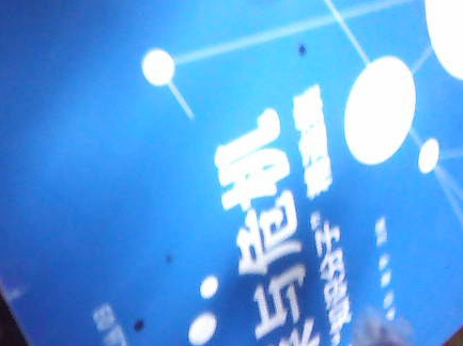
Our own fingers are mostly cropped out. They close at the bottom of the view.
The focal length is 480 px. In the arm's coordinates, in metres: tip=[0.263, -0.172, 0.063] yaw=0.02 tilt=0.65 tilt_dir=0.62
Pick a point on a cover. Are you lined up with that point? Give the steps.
Cover: at (193, 127)
Spot straight below the gripper: (160, 318)
Offset right in the image ≈ 0.004 m
Offset up in the image ≈ 0.040 m
Image right, in the arm's axes = (cos(yaw), sin(yaw)) = (cos(0.02), sin(0.02)) = (1.000, 0.020)
Image up, in the arm's axes = (-sin(yaw), cos(yaw)) = (-0.020, 1.000)
Move = offset right × image right + offset up × image up = 0.004 × (1.000, 0.020) + 0.040 × (-0.020, 1.000) = (0.003, 0.040) m
Goal = tip + move = (0.263, -0.172) + (0.003, 0.040) = (0.266, -0.132) m
Distance to move = √(0.003² + 0.040²) = 0.040 m
Lined up (within 0.02 m)? 0.040 ≥ 0.02, so no
